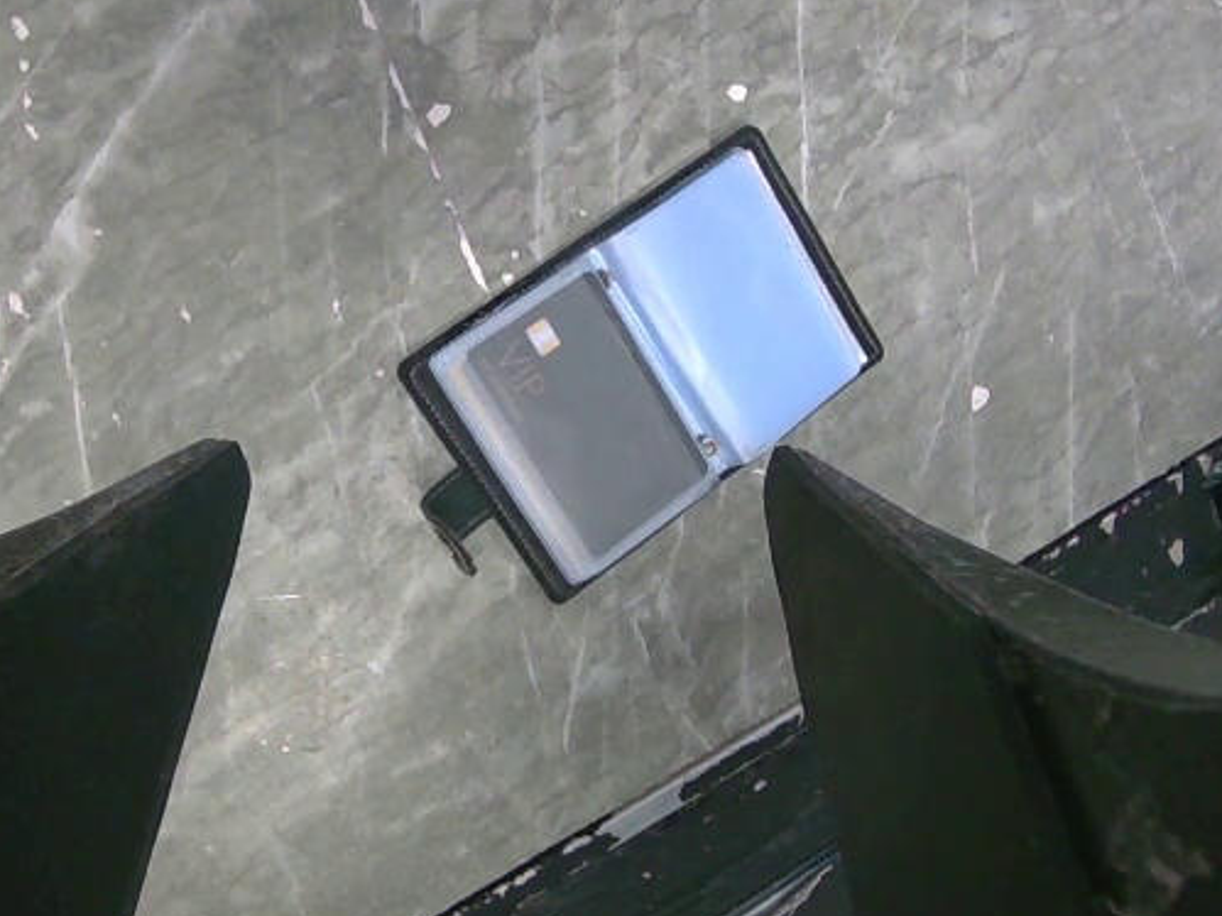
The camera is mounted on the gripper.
How far should the jaws open to grab the dark grey card at (579,397)? Measure in inches. A rough figure will do.
2 inches
In the real world, how long is the dark grey card at (579,397)? Measure in inches. A rough figure will do.
3 inches
How far does the camera sit from the dark grey card at (579,397)? Measure in inches. A rough figure will do.
13 inches
